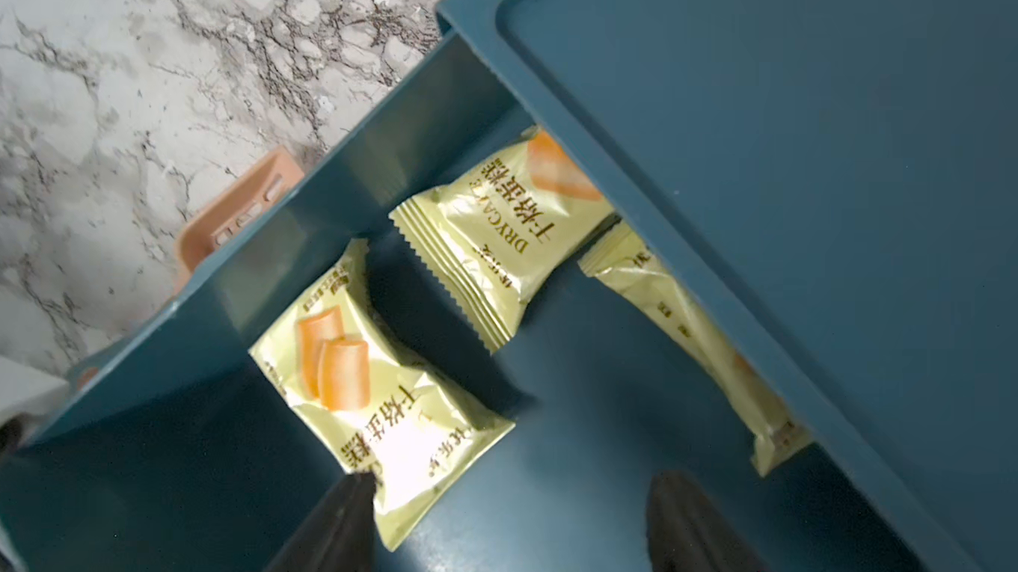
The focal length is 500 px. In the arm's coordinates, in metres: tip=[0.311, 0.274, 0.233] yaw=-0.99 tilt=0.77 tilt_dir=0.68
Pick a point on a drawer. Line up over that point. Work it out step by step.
Drawer: pixel (594, 435)
Spot straight below the gripper: (521, 459)
Gap right in the image ≈ 0.022 m
Gap up in the image ≈ 0.007 m
Image right, in the arm's axes = (cos(yaw), sin(yaw)) = (cos(-0.99), sin(-0.99)) = (0.549, -0.836)
Image up, in the arm's axes = (-sin(yaw), cos(yaw)) = (0.836, 0.549)
Move = gap right · image right + gap up · image up = 0.022 · (0.549, -0.836) + 0.007 · (0.836, 0.549) = (0.018, -0.015) m
Target = tip + move = (0.311, 0.274) + (0.018, -0.015) = (0.329, 0.259) m
Length of the move = √(0.018² + (-0.015)²) = 0.023 m
Lined up already (within 0.02 m)? 0.023 ≥ 0.02, so no
